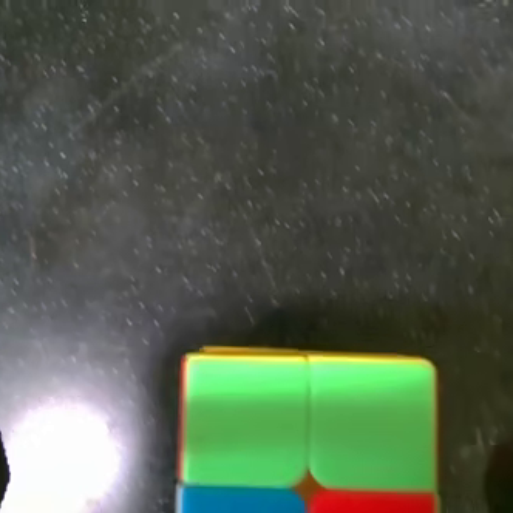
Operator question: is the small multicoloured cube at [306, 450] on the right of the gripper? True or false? true
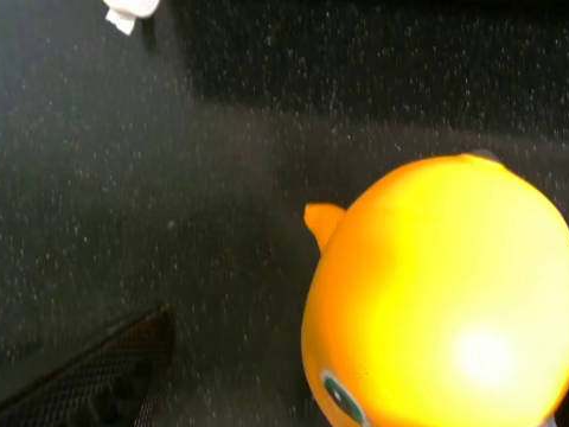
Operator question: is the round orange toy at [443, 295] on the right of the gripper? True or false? true
